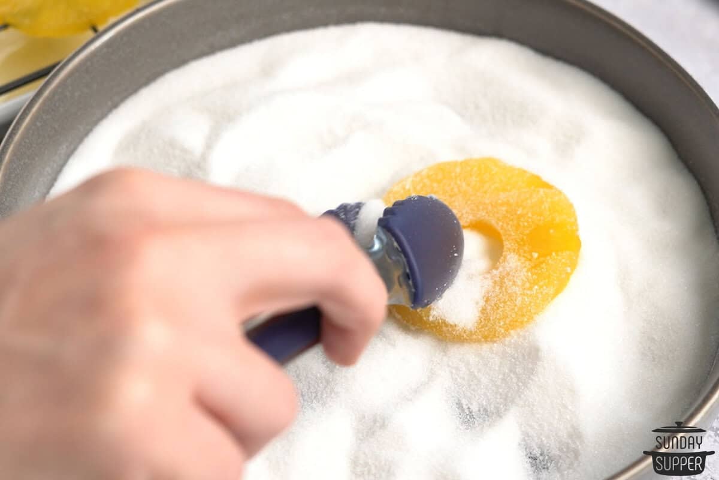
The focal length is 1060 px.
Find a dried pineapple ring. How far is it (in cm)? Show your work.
Position in the image: (519, 234)
Edge pixels: (480, 158), (523, 325)
Span in the image = sqrt((523 - 480)^2 + (325 - 158)^2) = 172 px
Actual span ≈ 7.3 cm
Distance from the camera = focal length * actual span / span in the image = 1060 * 7.3 / 172 = 45.0 cm
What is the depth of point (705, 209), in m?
0.485
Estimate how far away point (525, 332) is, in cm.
43.6
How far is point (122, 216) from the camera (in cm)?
29.5
